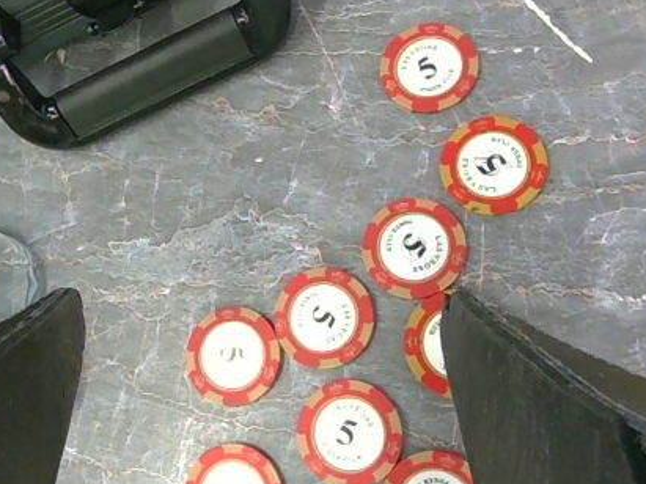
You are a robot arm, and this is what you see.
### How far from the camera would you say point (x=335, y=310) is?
26.9 cm

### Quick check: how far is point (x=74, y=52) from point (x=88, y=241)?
9.7 cm

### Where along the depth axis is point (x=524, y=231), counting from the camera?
26.4 cm

